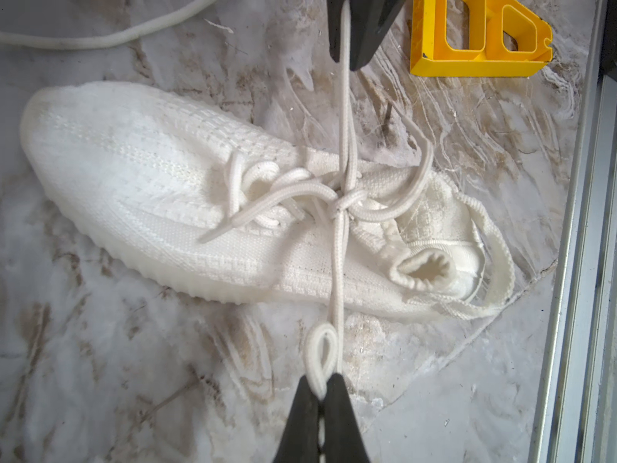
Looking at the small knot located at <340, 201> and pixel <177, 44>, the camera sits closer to the small knot located at <340, 201>.
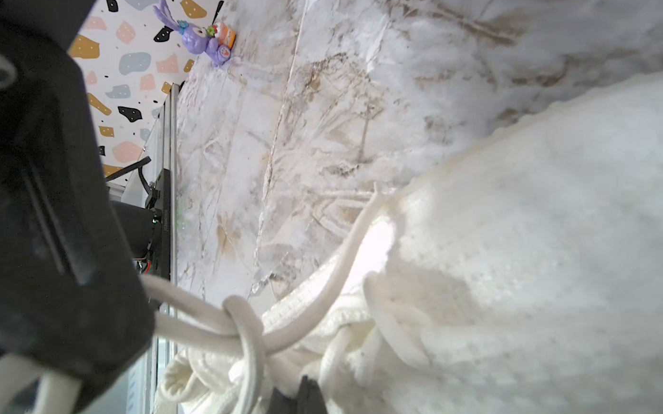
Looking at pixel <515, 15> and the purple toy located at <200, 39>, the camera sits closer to pixel <515, 15>.
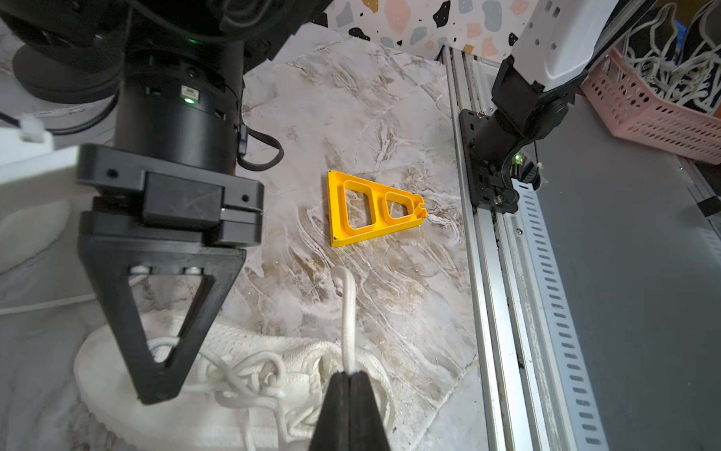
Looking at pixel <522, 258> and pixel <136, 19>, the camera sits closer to pixel <136, 19>.
